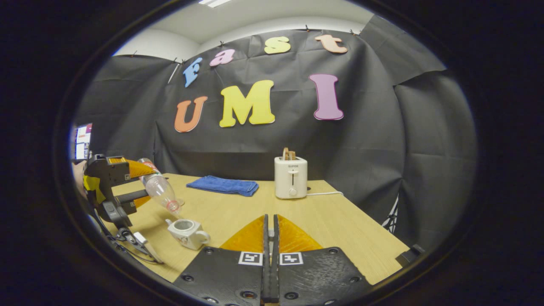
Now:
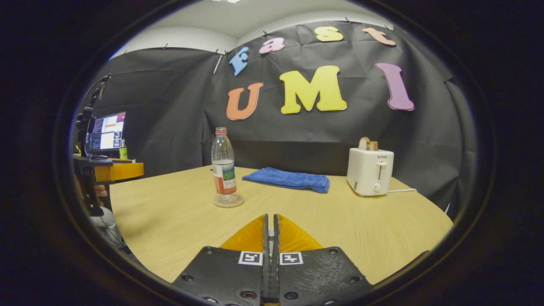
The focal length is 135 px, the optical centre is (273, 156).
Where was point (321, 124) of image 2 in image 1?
[252, 136]
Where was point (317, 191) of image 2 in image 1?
[243, 195]
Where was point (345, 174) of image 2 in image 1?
[273, 179]
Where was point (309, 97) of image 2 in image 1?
[243, 112]
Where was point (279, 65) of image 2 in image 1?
[223, 79]
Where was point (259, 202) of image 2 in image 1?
[194, 206]
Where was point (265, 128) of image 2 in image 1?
[205, 140]
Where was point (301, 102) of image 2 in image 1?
[236, 116]
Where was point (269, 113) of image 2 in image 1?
[209, 126]
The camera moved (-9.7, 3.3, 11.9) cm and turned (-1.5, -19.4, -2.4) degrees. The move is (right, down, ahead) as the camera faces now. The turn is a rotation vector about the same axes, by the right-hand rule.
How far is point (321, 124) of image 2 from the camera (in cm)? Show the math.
In image 1: (252, 136)
Lens distortion: too large to triangulate
Estimated depth ≈ 61.8 cm
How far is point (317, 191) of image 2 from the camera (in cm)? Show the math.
In image 1: (243, 195)
Lens distortion: too large to triangulate
Estimated depth ≈ 43.0 cm
